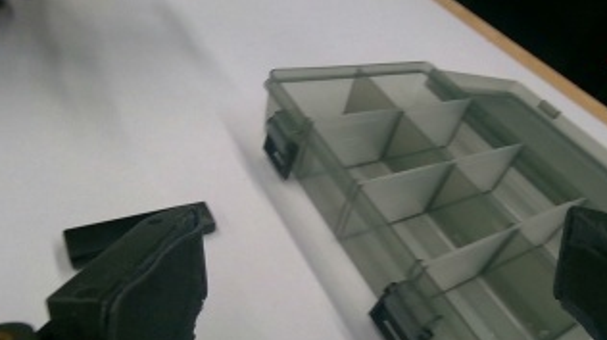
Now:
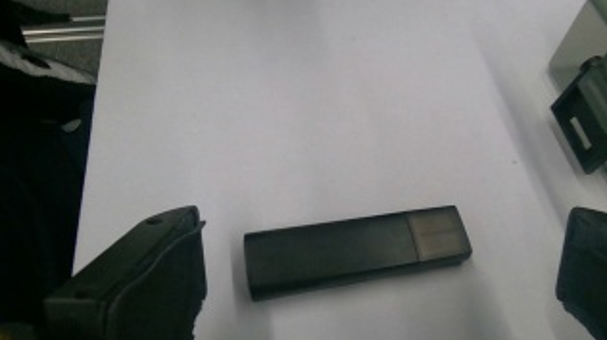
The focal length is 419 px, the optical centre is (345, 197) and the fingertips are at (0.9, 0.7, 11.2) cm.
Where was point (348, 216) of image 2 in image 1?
[137, 216]
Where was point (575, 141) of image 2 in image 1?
[276, 163]
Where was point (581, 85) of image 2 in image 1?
[270, 133]
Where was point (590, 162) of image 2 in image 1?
[283, 172]
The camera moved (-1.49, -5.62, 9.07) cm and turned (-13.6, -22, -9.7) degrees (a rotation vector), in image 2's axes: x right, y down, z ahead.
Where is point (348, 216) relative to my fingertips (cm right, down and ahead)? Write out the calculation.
In image 1: (137, 216)
Lens distortion: small
Without the rotation = (137, 216) rotated by (13.6, 22, 9.7) degrees = (318, 98)
Parallax in y = 98 - 216 = -118 px
Pixels from centre = 98 - 197 = -99 px
Depth = (focal length · move down - pixels from centre · move ahead) / parallax = (419 · (-5.62) - (-99) · 9.07) / (-118) = (-2354.78 - (-897.93)) / (-118) = -1456.85 / (-118) = 12.3 cm
Right of the camera = (x - centre x) · depth / focal length = (348 - 345) · 12.3 / 419 = 0.1 cm
Down from the camera = (y - centre y) · depth / focal length = (216 - 197) · 12.3 / 419 = 0.6 cm
From the fingertips = (right, down, depth) - fingertips = (0.1, 0.6, 12.3) - (0.9, 0.7, 11.2) = (-0.8, -0.1, 1.1) cm
Would closing now pinch that exact spot? maybe
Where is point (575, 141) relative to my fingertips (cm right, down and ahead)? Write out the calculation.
In image 1: (276, 163)
Lens distortion: small
Without the rotation = (276, 163) rotated by (13.6, 22, 9.7) degrees = (456, 59)
Parallax in x = 456 - 575 = -119 px
Pixels from centre = 456 - 345 = 111 px
Depth = (focal length · move right - pixels from centre · move ahead) / parallax = (419 · (-1.49) - 111 · 9.07) / (-119) = (-624.31 - 1006.77) / (-119) = -1631.08 / (-119) = 13.7 cm
Right of the camera = (x - centre x) · depth / focal length = (575 - 345) · 13.7 / 419 = 7.5 cm
Down from the camera = (y - centre y) · depth / focal length = (141 - 197) · 13.7 / 419 = -1.8 cm
From the fingertips = (right, down, depth) - fingertips = (7.5, -1.8, 13.7) - (0.9, 0.7, 11.2) = (6.6, -2.5, 2.5) cm
Would closing now pinch that exact spot? no
